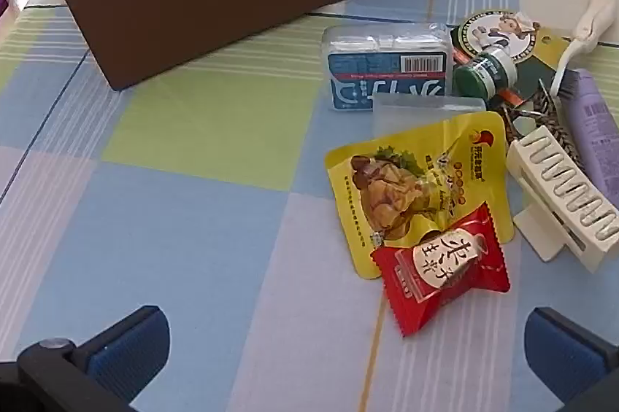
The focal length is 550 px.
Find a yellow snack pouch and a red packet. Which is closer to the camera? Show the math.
Yellow snack pouch: pixel (401, 186), depth ≈ 31.1 cm
Red packet: pixel (461, 259), depth ≈ 27.5 cm
Compare the depths: 27.5 < 31.1
Closer: red packet
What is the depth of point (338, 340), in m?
0.280
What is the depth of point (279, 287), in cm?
29.9
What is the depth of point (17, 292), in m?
0.300
